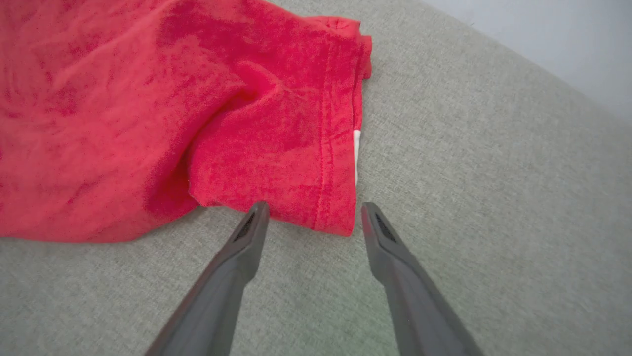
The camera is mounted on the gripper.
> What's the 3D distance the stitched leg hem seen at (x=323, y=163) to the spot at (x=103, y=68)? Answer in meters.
It's about 0.139 m.
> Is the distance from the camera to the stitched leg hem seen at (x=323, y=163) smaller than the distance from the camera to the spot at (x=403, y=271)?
nope
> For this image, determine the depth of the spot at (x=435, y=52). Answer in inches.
It's 7.7 in away.
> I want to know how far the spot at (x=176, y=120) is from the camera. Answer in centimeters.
It's roughly 12.3 cm from the lens.
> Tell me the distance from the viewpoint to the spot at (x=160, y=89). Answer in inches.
About 5.1 in.
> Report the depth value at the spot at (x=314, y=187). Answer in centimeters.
Approximately 12.7 cm.
